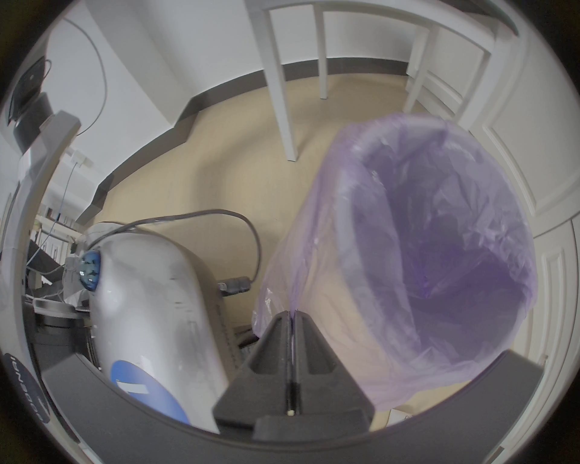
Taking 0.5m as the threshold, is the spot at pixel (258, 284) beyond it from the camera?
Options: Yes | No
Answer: No
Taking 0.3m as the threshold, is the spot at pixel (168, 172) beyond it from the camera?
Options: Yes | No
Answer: Yes
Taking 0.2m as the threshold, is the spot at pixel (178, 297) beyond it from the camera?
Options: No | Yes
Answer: No
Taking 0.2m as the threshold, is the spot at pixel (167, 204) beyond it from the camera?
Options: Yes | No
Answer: Yes
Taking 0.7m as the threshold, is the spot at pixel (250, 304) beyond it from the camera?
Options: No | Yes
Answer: No
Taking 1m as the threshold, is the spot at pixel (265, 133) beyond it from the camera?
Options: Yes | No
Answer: No
